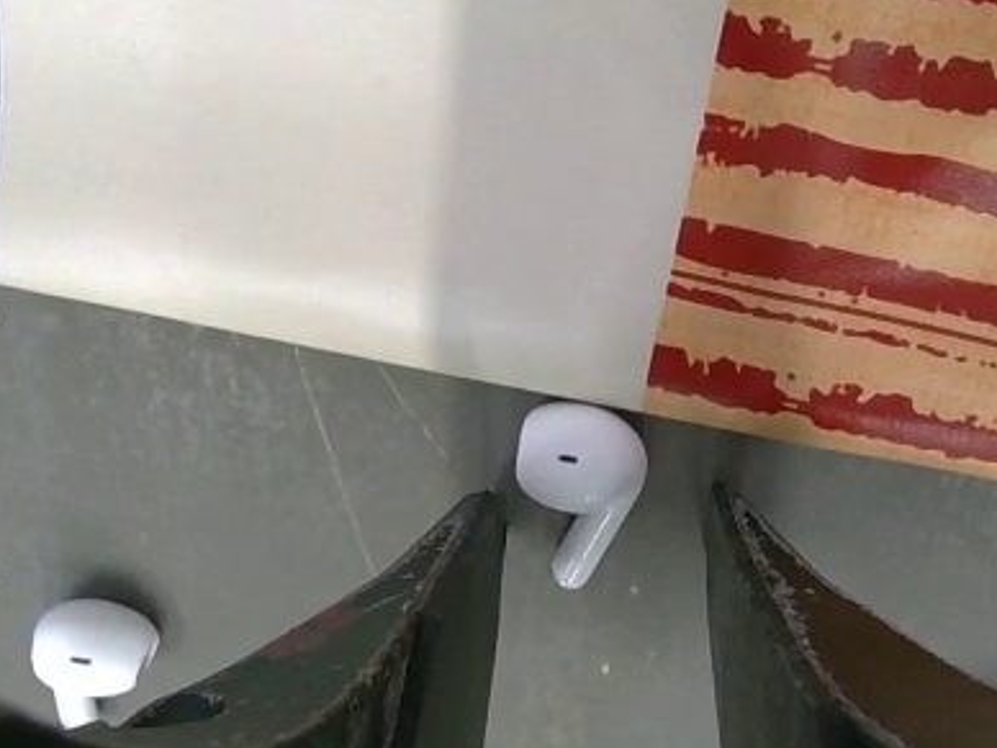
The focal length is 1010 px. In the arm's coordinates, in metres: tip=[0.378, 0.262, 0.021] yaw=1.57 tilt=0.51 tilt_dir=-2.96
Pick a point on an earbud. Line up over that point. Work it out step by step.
Earbud: at (582, 458)
Where the gripper would land: (604, 512)
Error right in the image ≈ -0.003 m
Error up in the image ≈ 0.012 m
Image right, in the arm's axes = (cos(yaw), sin(yaw)) = (cos(1.57), sin(1.57)) = (0.001, 1.000)
Image up, in the arm's axes = (-sin(yaw), cos(yaw)) = (-1.000, 0.001)
Move = error right × image right + error up × image up = -0.003 × (0.001, 1.000) + 0.012 × (-1.000, 0.001) = (-0.012, -0.003) m
Goal = tip + move = (0.378, 0.262) + (-0.012, -0.003) = (0.366, 0.259) m
Length of the move = √((-0.012)² + (-0.003)²) = 0.012 m
Lined up already (within 0.02 m)? 0.012 < 0.02, so yes
